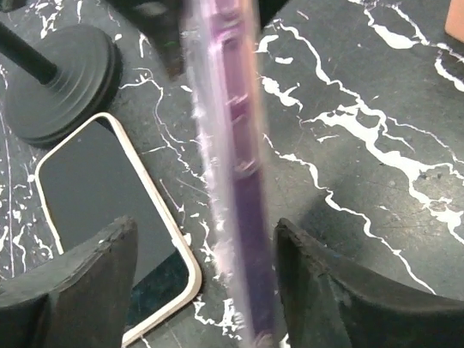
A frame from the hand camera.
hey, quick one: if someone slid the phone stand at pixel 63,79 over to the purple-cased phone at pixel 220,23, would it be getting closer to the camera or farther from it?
closer
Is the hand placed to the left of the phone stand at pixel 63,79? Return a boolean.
False
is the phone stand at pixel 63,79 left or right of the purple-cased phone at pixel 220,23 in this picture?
left
